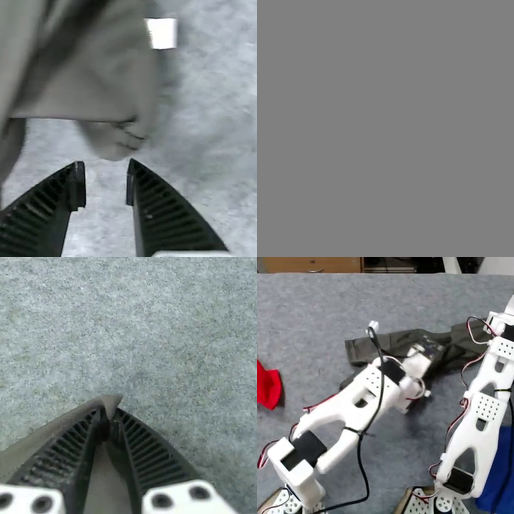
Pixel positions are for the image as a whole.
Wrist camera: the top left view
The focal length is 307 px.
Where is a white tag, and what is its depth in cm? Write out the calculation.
Location: (161, 34)
Edge pixels: (161, 17), (163, 49)
Size in the image = sqrt((163 - 161)^2 + (49 - 17)^2) = 32 px
Actual size: about 1.7 cm
Depth = focal length * actual size / size in the image = 307 * 1.7 / 32 = 16.3 cm
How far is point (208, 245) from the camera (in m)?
0.08
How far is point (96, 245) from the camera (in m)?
0.19
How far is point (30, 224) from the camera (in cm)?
9.3
